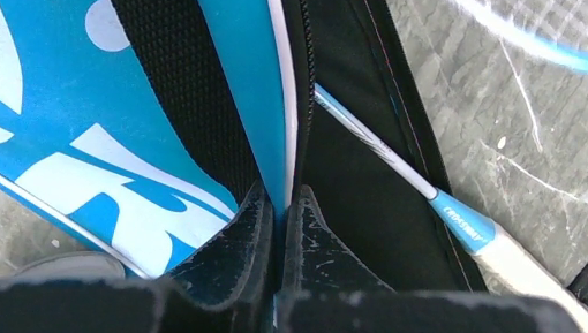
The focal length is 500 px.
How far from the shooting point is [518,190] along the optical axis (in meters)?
0.33

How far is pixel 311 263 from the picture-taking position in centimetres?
8.8

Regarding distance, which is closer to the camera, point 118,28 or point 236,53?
point 236,53

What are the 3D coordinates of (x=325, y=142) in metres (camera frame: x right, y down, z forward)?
(0.018, -0.014, 0.279)

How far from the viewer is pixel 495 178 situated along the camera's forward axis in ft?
1.04

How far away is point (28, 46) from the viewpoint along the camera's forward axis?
22.6cm

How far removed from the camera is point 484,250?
0.977 feet

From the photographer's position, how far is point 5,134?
0.24m

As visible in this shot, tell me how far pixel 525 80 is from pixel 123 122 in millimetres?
233

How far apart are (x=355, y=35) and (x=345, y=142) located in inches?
2.36

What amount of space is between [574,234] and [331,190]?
195 mm

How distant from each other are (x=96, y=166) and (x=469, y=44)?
0.21 m

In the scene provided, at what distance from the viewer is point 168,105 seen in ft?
0.80

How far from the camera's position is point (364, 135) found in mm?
281

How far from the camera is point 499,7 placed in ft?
0.91

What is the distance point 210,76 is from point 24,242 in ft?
0.42

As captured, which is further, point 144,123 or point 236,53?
point 144,123

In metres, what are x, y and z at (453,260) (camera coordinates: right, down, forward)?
(0.105, 0.062, 0.328)

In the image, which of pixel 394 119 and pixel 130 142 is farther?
pixel 394 119

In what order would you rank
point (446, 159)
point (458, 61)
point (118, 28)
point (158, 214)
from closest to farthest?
point (118, 28) < point (158, 214) < point (458, 61) < point (446, 159)

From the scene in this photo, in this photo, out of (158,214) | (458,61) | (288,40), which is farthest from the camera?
(458,61)

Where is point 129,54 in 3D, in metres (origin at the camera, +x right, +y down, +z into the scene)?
(-0.078, -0.054, 0.236)

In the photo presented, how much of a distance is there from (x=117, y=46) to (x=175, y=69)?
3.0 centimetres
